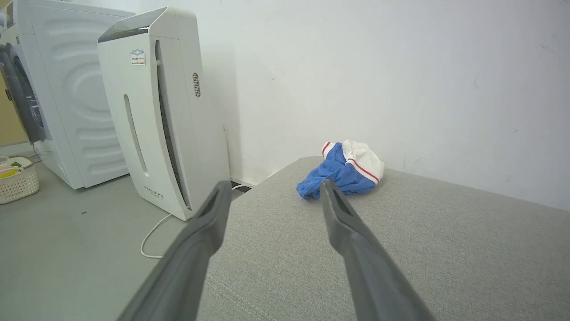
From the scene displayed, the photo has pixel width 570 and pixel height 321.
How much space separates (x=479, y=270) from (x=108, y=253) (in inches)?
42.54

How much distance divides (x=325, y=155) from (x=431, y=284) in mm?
271

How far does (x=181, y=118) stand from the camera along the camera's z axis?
0.795 metres

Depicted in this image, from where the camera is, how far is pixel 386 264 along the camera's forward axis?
63 millimetres

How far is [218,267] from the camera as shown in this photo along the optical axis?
31.7cm

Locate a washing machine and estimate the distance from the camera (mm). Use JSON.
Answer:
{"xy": [58, 98], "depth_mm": 975}

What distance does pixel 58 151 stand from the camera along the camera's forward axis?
1.042 m

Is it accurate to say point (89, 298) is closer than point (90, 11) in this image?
Yes

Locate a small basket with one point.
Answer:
(16, 181)

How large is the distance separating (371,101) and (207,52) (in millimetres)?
780

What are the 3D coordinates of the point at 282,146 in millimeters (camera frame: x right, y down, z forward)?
(-8, -108, 955)

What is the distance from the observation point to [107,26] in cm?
103.5

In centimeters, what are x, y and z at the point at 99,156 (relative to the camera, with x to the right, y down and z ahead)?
(-102.7, -8.3, 118.3)

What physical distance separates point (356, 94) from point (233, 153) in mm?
693

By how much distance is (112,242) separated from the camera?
86.2 centimetres

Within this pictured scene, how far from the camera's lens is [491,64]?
19.97 inches

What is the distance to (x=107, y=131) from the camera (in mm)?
1170

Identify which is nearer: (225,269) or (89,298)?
(225,269)

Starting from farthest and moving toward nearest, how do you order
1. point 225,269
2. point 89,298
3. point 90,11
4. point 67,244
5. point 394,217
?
point 90,11 > point 67,244 > point 89,298 > point 394,217 > point 225,269
